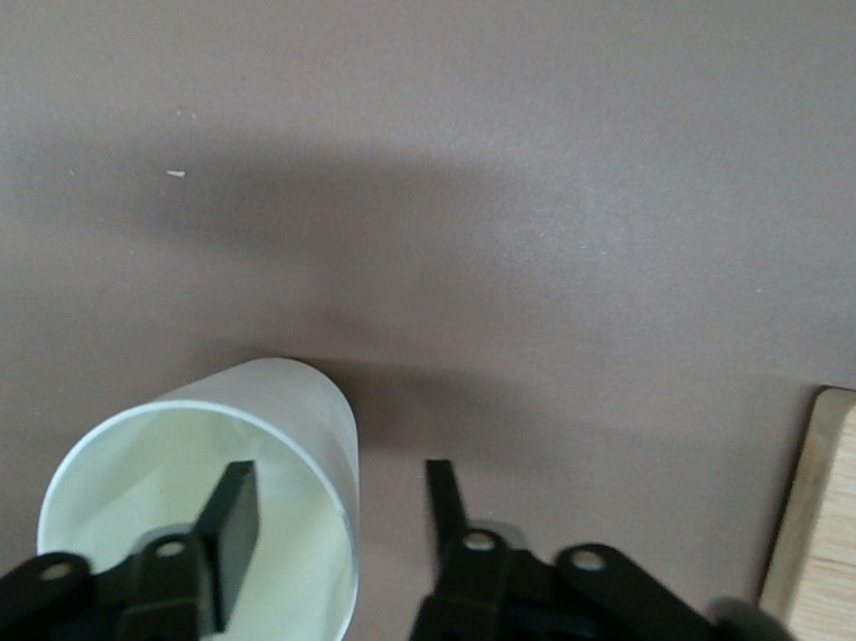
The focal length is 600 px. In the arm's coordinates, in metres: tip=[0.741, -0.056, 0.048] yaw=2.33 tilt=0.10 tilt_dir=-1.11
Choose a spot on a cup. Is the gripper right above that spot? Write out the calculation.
Cup: pixel (285, 423)
Going straight down, the gripper lands at: (351, 454)
Gap right in the picture ≈ -0.008 m
Gap up in the picture ≈ 0.026 m
Picture right, in the arm's axes = (cos(yaw), sin(yaw)) = (cos(2.33), sin(2.33)) = (-0.688, 0.725)
Picture up, in the arm's axes = (-sin(yaw), cos(yaw)) = (-0.725, -0.688)
Move = gap right · picture right + gap up · picture up = -0.008 · (-0.688, 0.725) + 0.026 · (-0.725, -0.688) = (-0.013, -0.024) m
Goal = tip + move = (0.741, -0.056) + (-0.013, -0.024) = (0.728, -0.080) m
Distance to move = √((-0.013)² + (-0.024)²) = 0.027 m
Lined up (within 0.02 m)? 0.027 ≥ 0.02, so no
